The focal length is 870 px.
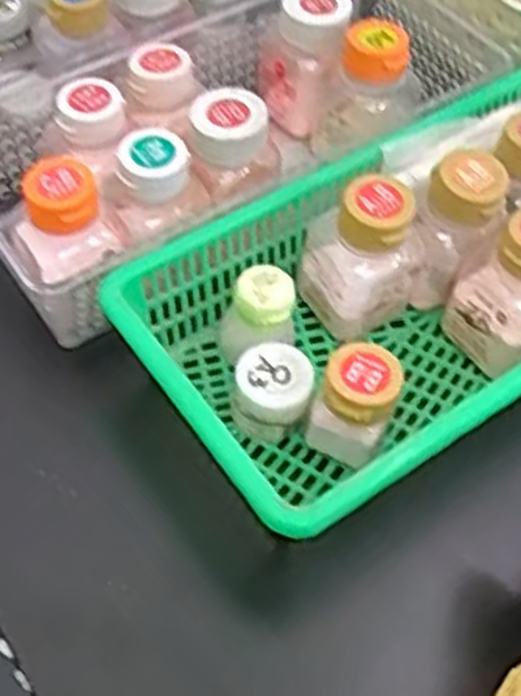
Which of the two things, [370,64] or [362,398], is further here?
[370,64]

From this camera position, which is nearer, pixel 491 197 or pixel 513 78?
pixel 491 197

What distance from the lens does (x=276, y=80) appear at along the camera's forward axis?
1.505ft

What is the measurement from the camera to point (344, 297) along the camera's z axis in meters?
0.375

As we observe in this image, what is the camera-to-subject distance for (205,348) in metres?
0.391

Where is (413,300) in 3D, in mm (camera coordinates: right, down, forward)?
(70, -22, 409)

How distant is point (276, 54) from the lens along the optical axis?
0.452 metres

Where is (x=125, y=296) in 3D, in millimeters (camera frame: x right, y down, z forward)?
(-54, -21, 346)

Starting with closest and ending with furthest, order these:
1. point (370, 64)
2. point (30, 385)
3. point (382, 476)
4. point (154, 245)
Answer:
point (382, 476), point (154, 245), point (370, 64), point (30, 385)

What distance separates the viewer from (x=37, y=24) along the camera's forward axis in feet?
1.449

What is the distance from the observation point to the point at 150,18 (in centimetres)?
44.2

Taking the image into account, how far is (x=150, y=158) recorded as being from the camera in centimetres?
35.5

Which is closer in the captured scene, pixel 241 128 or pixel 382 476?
pixel 382 476

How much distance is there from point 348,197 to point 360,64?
0.299ft

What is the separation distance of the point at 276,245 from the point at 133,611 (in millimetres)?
171

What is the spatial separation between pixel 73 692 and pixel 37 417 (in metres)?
0.267

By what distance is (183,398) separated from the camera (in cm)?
31.7

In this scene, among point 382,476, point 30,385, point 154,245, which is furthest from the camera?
point 30,385

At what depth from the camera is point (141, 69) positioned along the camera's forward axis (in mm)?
392

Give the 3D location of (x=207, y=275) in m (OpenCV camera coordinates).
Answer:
(-0.023, -0.031, 0.375)

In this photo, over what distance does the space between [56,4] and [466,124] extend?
20.3 cm

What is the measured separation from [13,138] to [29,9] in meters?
0.082

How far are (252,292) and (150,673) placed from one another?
151 millimetres
